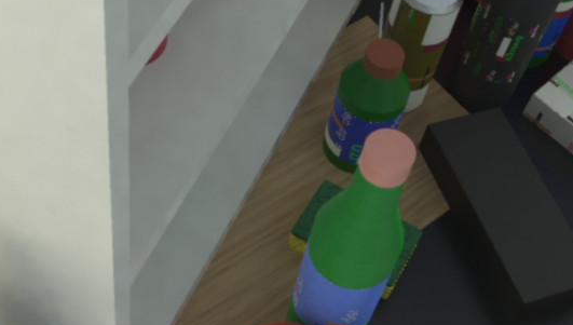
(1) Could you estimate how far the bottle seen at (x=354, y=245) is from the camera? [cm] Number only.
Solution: 60.3
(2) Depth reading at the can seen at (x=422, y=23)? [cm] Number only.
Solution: 77.3
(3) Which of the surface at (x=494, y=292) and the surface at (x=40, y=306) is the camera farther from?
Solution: surface at (x=494, y=292)
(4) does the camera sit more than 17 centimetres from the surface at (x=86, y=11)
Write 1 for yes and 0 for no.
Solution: 1
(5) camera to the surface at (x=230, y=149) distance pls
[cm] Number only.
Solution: 80.5
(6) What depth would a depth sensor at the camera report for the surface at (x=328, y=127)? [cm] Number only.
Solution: 81.5
